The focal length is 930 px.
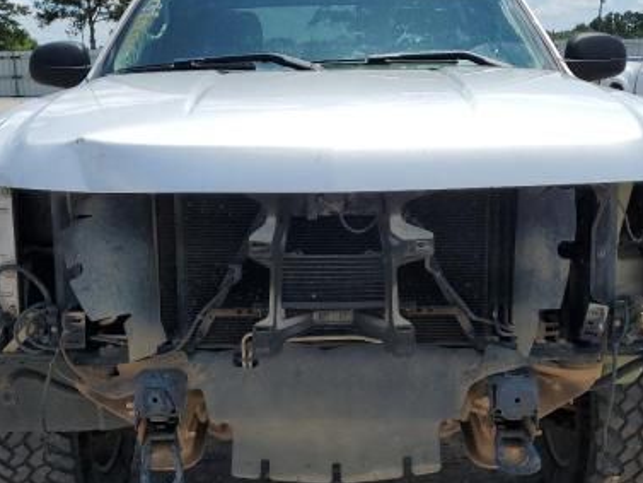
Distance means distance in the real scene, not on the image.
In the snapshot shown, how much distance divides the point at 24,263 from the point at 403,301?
98 cm

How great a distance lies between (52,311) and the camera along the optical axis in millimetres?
2336

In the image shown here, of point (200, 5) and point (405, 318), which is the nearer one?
point (405, 318)

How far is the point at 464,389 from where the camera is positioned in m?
2.23

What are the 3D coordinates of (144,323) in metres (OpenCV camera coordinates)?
(-0.44, 0.20, 2.33)

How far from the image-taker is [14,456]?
2.78 m

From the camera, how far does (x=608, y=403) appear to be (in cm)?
261

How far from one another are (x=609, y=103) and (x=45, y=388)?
1.62 meters

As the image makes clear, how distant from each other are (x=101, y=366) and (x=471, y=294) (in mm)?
960

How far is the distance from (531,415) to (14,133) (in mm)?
1458

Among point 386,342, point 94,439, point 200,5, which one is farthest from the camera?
point 200,5

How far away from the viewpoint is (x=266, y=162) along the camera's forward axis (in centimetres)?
200

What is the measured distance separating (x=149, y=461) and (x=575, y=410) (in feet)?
4.34

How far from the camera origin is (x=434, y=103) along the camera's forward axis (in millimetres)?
2326

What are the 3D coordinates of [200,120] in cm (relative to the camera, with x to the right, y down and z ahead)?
(-28, -28, 219)

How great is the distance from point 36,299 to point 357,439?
0.91 meters

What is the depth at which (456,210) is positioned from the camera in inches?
94.7

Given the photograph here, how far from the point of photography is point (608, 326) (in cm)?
231

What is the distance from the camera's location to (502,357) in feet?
7.41

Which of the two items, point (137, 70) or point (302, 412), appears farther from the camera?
point (137, 70)

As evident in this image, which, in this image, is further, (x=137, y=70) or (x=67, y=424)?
(x=137, y=70)

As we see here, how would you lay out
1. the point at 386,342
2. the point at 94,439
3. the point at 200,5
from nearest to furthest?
1. the point at 386,342
2. the point at 94,439
3. the point at 200,5

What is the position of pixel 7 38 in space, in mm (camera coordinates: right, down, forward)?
(-20469, -13232, 61183)
